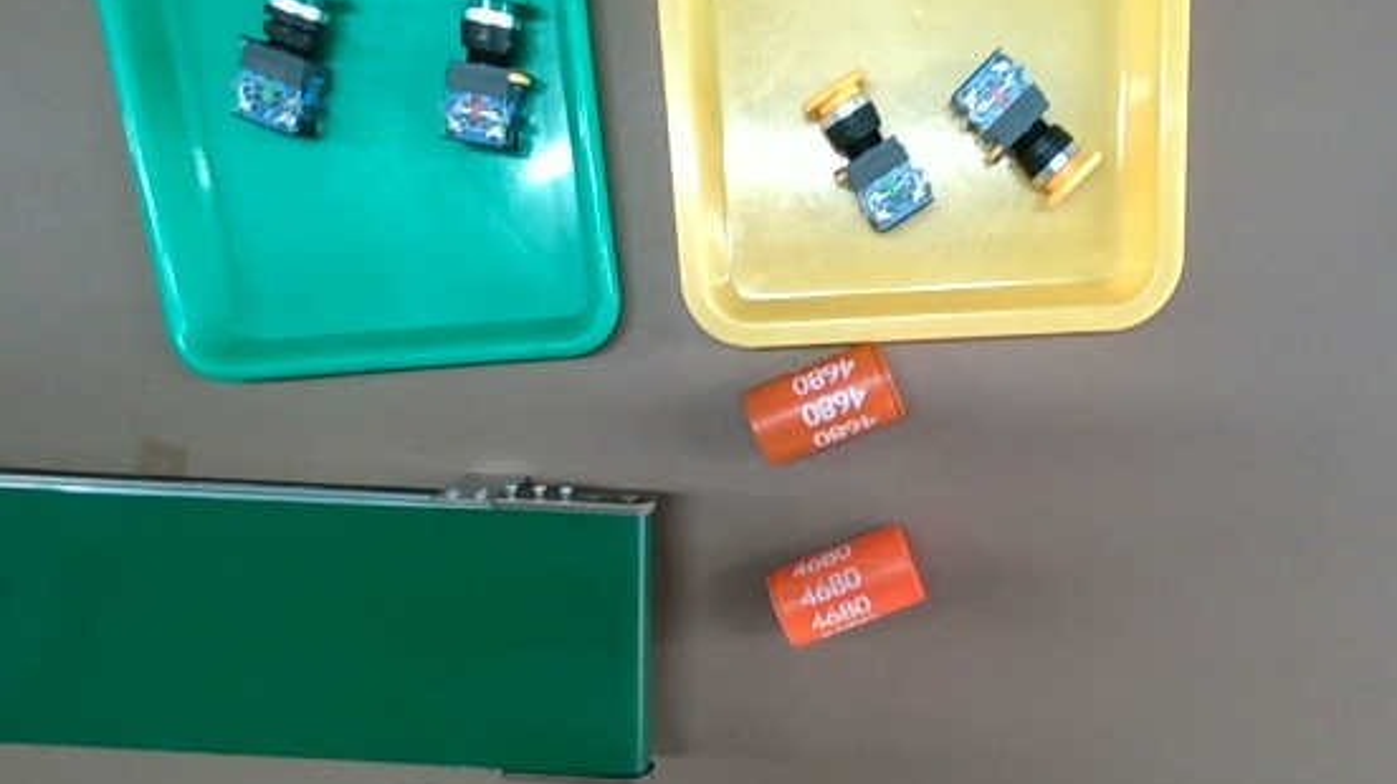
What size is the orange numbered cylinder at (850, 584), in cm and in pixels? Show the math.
Physical size ≈ 8.2 cm
Edges: (775, 613), (912, 561)
Size in pixels = sqrt((912 - 775)^2 + (613 - 561)^2) = 147 px
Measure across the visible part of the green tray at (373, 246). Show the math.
Physical size ≈ 25.2 cm
Edges: (128, 134), (593, 82)
Size in pixels = sqrt((593 - 128)^2 + (134 - 82)^2) = 468 px
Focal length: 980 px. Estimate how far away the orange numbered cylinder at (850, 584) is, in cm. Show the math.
Distance = focal length * physical size / size in pixels = 980 * 8.2 / 147 = 54.7 cm
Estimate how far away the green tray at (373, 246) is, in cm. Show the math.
Distance = focal length * physical size / size in pixels = 980 * 25.2 / 468 = 52.8 cm
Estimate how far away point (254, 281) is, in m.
0.553
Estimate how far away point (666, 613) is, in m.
0.590
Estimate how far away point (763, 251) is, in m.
0.543
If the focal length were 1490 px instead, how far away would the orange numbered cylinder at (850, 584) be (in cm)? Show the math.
Distance = focal length * physical size / size in pixels = 1490 * 8.2 / 147 = 83.1 cm
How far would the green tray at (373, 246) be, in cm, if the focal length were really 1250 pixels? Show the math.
Distance = focal length * physical size / size in pixels = 1250 * 25.2 / 468 = 67.3 cm
